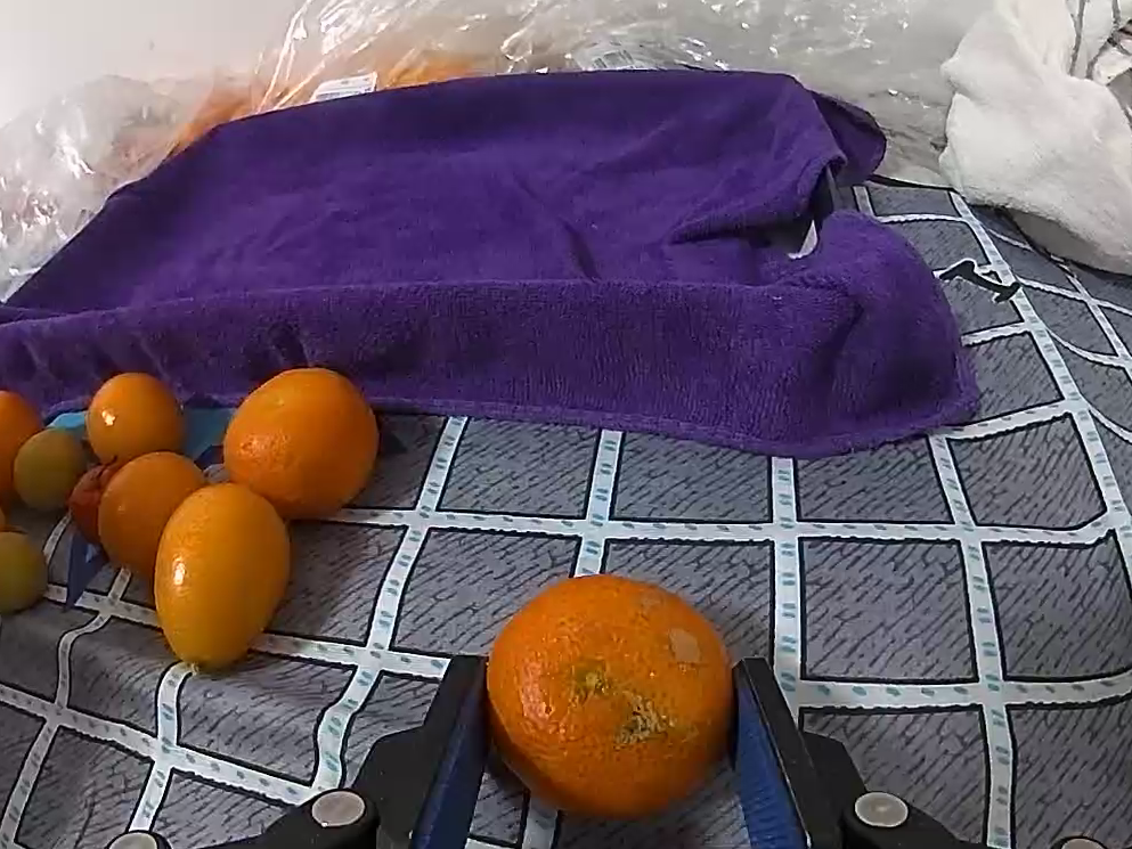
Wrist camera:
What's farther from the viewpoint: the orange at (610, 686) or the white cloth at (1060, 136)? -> the white cloth
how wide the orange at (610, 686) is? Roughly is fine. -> 4cm
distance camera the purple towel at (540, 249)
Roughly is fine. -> 24cm
